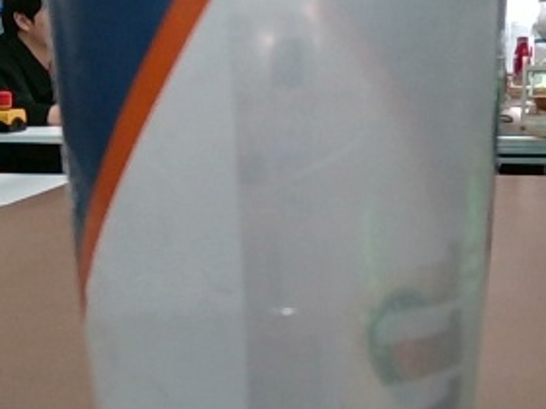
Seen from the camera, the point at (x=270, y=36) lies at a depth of 8.4 cm.
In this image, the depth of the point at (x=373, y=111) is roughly 8.7 cm.
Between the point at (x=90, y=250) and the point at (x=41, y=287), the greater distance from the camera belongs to the point at (x=41, y=287).
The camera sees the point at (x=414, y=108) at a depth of 8.8 cm.
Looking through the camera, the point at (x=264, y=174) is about 8.7 cm away.
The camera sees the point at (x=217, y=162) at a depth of 8.8 cm.
